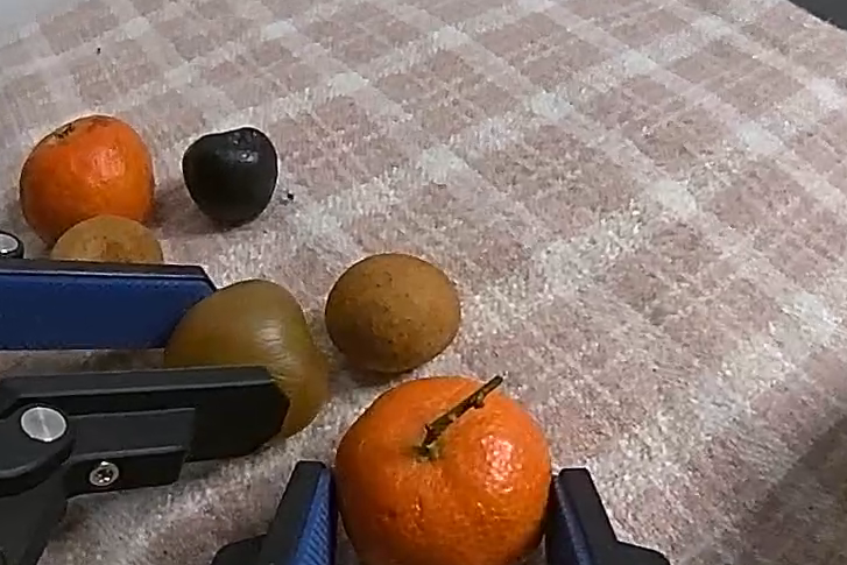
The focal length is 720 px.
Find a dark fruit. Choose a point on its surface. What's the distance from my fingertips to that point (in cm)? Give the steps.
Where the fingertips would meet: pixel (439, 503), depth ≈ 12.9 cm
Dark fruit: pixel (231, 170), depth ≈ 17.6 cm
Forward = object depth - fingertip depth = 17.6 - 12.9 = 4.7 cm
Right of the fingertips ≈ -5.3 cm
Down from the fingertips ≈ -7.1 cm
Straight-line distance = sqrt(forward^2 + right^2 + down^2) = sqrt(4.7^2 + (-5.3)^2 + (-7.1)^2) = 10.0 cm
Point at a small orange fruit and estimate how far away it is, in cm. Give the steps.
Position in the image: (444, 471)
Edges: (337, 486), (549, 486)
Apparent span = 549 - 337 = 212 px
Actual span ≈ 3.4 cm
Depth = focal length * actual span / apparent span = 720 * 3.4 / 212 = 11.5 cm
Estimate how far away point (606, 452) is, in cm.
13.9
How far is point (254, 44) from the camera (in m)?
0.24
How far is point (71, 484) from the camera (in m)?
0.10
